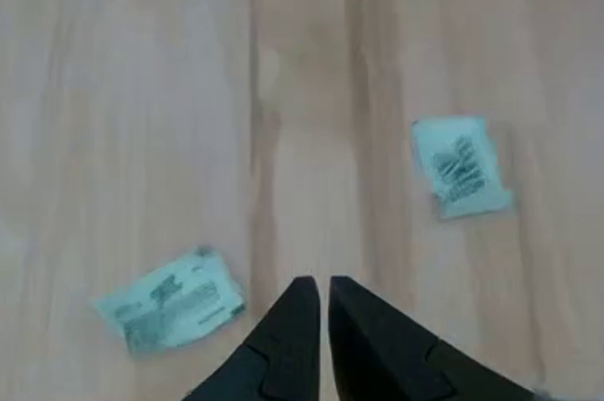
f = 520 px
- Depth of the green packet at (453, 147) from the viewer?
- Looks like 23.2 centimeters.
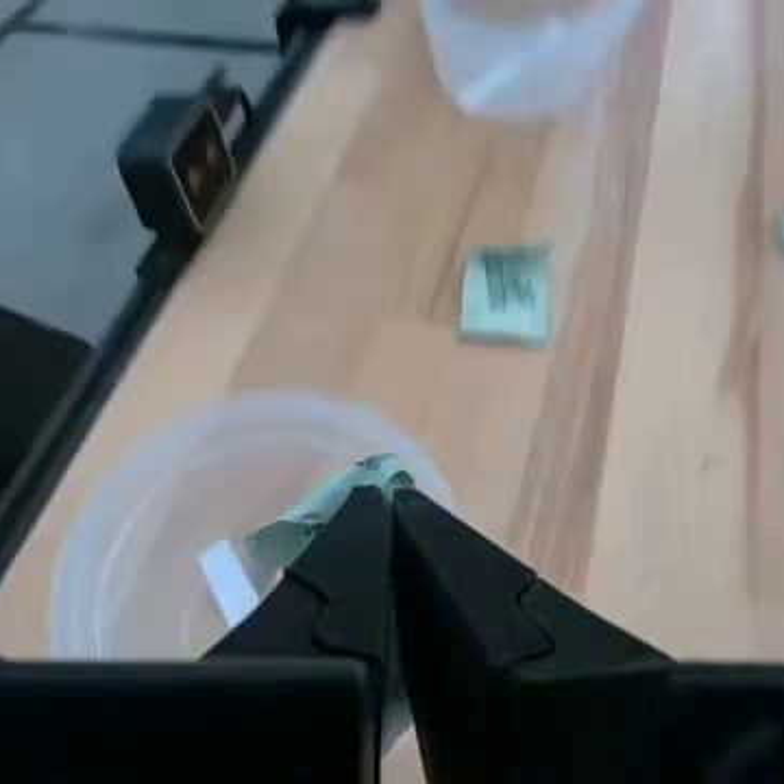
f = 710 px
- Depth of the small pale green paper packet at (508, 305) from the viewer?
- Looks like 28.0 centimeters.
